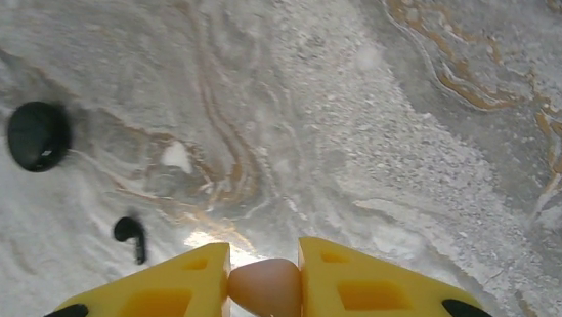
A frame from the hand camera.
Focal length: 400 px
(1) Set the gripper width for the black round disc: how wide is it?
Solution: I'd say 1.7 in.
